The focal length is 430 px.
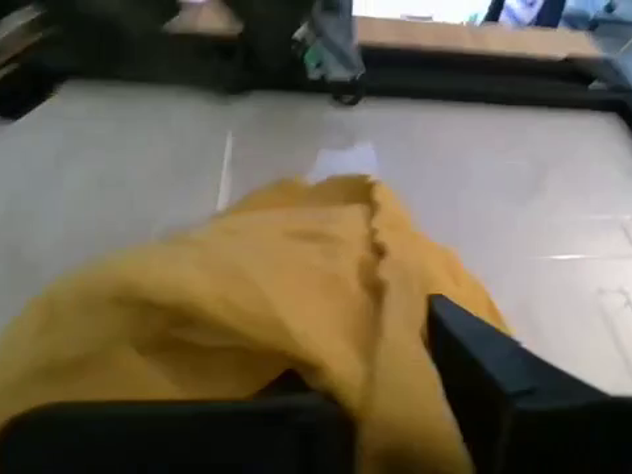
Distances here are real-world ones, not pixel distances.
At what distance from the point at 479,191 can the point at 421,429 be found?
0.950 feet

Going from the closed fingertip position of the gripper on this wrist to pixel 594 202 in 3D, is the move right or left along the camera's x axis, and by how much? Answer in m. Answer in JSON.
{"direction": "right", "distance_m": 0.212}

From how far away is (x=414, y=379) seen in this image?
83 mm

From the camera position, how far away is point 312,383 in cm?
6.2

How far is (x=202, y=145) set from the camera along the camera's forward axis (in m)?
0.349

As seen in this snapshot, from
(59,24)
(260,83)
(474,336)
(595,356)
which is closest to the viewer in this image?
(474,336)

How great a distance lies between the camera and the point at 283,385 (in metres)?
0.062

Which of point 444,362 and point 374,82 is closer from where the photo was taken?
point 444,362

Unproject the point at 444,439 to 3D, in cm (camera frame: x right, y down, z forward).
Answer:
(2.4, 3.7, 7.5)

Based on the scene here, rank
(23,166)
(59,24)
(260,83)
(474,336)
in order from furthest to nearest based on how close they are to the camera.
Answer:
(260,83) > (23,166) > (59,24) > (474,336)

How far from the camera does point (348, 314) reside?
10.5 centimetres

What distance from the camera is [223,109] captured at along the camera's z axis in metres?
0.380

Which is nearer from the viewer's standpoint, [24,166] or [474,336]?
[474,336]

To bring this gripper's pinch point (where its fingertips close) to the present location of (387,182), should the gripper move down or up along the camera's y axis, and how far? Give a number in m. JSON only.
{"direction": "up", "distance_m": 0.062}

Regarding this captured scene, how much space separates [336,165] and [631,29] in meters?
3.325

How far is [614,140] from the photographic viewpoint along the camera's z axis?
1.284ft

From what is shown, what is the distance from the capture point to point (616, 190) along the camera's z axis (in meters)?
0.344

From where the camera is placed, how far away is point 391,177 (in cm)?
33.9

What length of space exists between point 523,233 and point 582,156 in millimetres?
133

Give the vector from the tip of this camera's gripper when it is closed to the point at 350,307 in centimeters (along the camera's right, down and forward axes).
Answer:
(-1.4, -0.1, 0.0)

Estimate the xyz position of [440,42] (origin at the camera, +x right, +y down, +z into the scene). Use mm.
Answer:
(135, -211, 449)

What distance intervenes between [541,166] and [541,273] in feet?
0.399

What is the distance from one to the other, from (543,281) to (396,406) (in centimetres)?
24.7

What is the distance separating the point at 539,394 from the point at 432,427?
0.026 m

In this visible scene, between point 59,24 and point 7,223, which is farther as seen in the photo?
point 7,223

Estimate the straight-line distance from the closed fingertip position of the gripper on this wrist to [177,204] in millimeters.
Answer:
239

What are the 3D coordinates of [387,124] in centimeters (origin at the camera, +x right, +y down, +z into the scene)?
(6.6, -10.2, 38.2)
